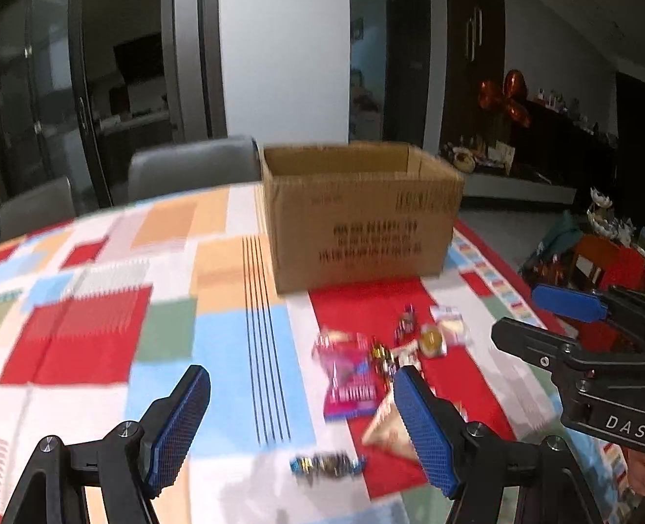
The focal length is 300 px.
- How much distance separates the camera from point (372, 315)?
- About 35.1cm.
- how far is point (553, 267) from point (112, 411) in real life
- About 78.1cm.
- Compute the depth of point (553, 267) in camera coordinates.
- About 50.7cm.
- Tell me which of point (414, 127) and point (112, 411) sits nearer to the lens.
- Point (112, 411).
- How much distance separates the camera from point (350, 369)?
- About 25.7cm.
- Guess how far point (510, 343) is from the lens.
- About 13.2cm.
